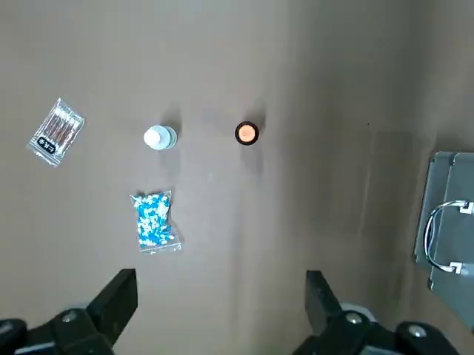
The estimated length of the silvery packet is 12.8 centimetres.
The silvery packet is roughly 7.4 centimetres across.
